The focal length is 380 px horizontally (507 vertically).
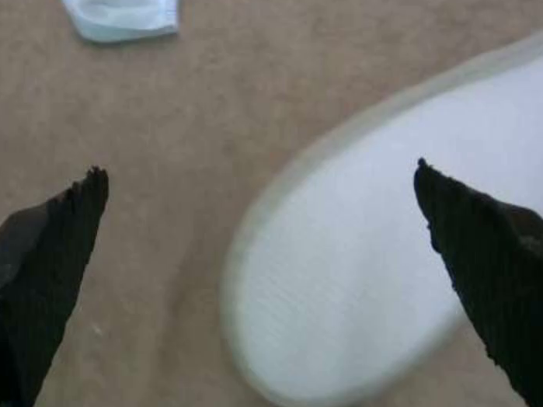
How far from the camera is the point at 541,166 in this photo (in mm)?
230

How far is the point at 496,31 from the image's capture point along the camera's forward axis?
1.028 ft

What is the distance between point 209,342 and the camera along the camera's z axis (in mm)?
249

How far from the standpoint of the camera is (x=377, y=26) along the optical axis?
32.4cm

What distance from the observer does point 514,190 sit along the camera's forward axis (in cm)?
22.6

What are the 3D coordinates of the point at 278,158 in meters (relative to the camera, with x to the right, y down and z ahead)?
(0.005, -0.026, 0.290)

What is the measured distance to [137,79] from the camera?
324 millimetres

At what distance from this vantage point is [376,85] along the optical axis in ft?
1.00

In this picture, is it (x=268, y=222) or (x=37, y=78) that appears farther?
(x=37, y=78)

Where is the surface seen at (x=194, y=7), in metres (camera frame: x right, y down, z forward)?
(-0.073, -0.140, 0.347)

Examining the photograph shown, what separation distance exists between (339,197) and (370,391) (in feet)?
0.29

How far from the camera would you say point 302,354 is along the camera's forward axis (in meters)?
0.21

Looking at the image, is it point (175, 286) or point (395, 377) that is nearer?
point (395, 377)

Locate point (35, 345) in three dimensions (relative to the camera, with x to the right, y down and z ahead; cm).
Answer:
(-5.1, 2.3, 7.8)

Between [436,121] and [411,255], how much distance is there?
0.181ft

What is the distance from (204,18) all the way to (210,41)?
0.90 inches

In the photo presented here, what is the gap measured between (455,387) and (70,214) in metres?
0.23

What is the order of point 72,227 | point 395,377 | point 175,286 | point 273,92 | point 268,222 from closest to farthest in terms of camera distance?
point 72,227, point 268,222, point 395,377, point 175,286, point 273,92

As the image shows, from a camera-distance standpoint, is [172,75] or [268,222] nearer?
[268,222]

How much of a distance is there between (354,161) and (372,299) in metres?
0.06

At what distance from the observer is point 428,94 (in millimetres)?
210

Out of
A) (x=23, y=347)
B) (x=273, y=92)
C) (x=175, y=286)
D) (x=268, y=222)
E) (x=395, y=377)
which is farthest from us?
(x=273, y=92)

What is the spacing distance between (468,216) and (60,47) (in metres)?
0.37
